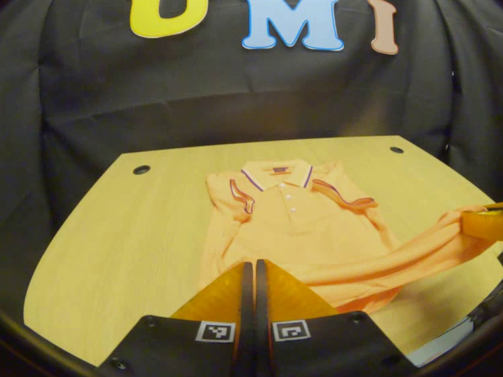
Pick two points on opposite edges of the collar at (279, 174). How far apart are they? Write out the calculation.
Actual size ≈ 16.8 cm
Edge pixels: (246, 176), (311, 173)
Size in the image = √((311 - 246)² + (176 - 173)²) = 65 px
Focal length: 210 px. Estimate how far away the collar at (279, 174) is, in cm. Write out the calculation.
Distance from the camera = focal length × actual size / size in the image = 210 × 16.8 / 65 = 54.3 cm
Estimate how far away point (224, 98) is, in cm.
71.6
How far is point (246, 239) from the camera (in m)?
0.355
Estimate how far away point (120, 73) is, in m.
0.615
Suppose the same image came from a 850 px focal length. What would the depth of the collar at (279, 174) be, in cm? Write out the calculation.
Distance from the camera = focal length × actual size / size in the image = 850 × 16.8 / 65 = 219.7 cm
